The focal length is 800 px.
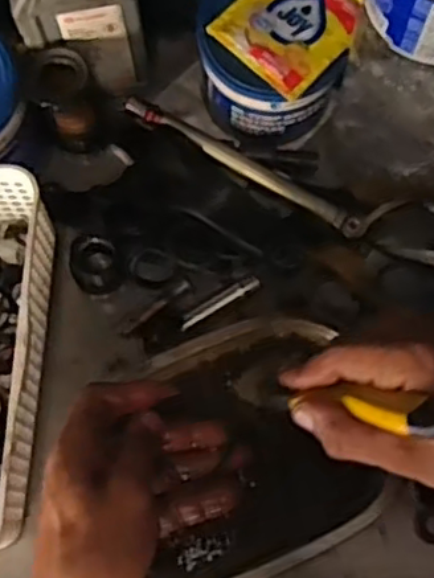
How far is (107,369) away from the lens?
1.879 feet

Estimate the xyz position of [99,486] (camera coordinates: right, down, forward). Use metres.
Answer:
(-0.060, 0.101, 0.420)

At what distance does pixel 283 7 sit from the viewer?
535 mm

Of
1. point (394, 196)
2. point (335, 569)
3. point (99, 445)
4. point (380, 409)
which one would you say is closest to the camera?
point (380, 409)

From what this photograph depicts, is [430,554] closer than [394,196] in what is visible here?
Yes

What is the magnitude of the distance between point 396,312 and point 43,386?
25.2cm

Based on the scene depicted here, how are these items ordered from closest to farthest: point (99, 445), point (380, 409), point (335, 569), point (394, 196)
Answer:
point (380, 409) < point (99, 445) < point (335, 569) < point (394, 196)

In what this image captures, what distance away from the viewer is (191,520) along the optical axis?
0.470 m

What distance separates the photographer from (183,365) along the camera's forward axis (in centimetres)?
55.2

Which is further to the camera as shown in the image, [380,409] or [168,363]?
[168,363]

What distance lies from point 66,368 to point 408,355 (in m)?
0.268

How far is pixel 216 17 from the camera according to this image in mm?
534

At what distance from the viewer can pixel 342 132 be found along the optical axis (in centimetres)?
59.5

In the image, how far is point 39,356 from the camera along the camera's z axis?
549 mm

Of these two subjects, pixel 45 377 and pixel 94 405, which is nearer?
pixel 94 405

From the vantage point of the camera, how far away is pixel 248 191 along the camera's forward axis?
0.590 meters

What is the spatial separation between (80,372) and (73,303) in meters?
0.053

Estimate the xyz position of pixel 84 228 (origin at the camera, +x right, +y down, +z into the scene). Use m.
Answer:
(-0.098, -0.045, 0.593)

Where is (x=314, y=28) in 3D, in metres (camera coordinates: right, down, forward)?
(0.066, -0.176, 0.529)

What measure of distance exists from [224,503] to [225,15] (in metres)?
0.316

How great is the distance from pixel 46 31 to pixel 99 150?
0.417 ft

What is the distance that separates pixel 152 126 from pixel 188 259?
0.334 feet

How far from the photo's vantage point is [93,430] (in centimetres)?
44.7
